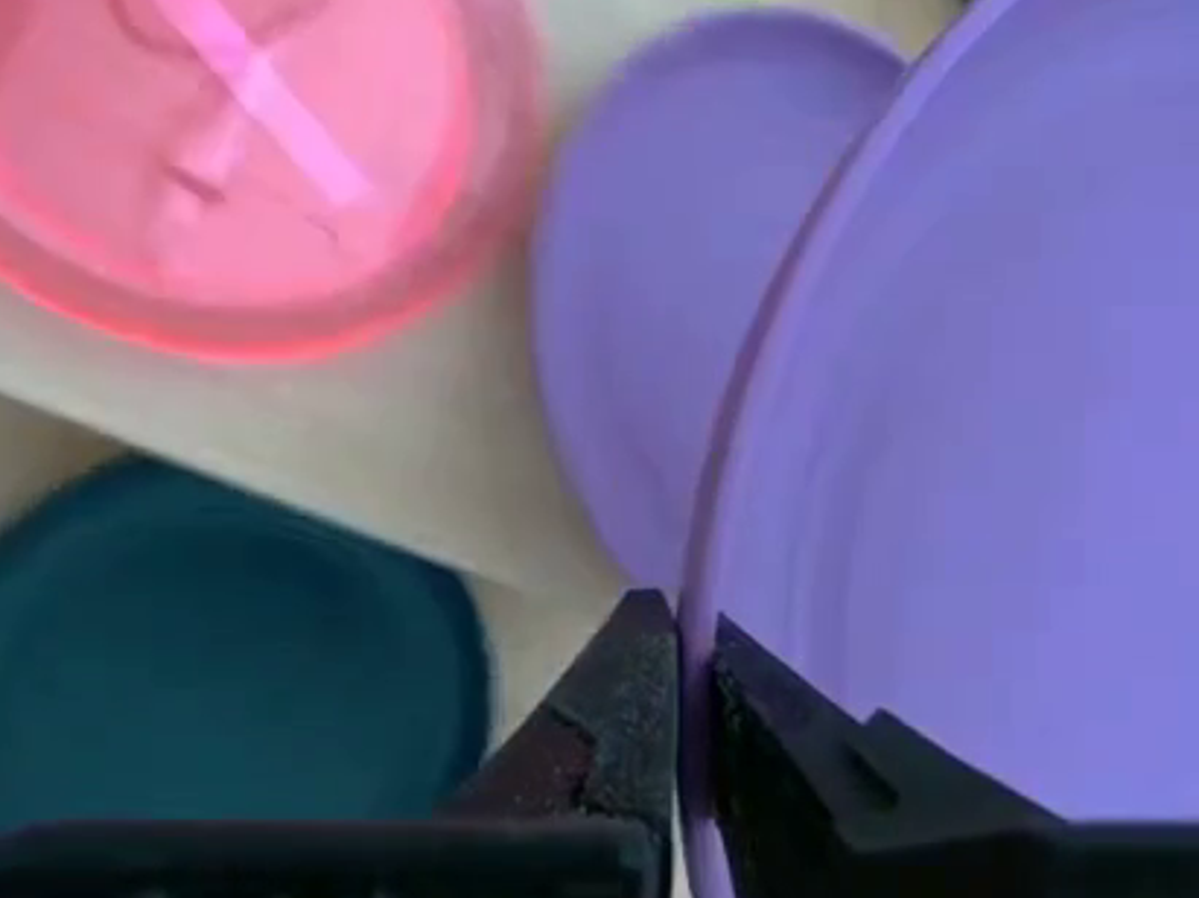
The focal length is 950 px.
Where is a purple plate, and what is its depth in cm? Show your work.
Position in the image: (730, 112)
Endpoints: (571, 477), (775, 10)
Apparent size = sqrt((775 - 571)^2 + (477 - 10)^2) = 510 px
Actual size: about 13.6 cm
Distance = focal length * actual size / apparent size = 950 * 13.6 / 510 = 25.3 cm
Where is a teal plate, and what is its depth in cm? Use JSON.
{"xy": [199, 660], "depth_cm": 33.8}
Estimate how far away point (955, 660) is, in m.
0.13
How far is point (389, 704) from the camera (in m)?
0.37
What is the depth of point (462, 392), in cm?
24.5
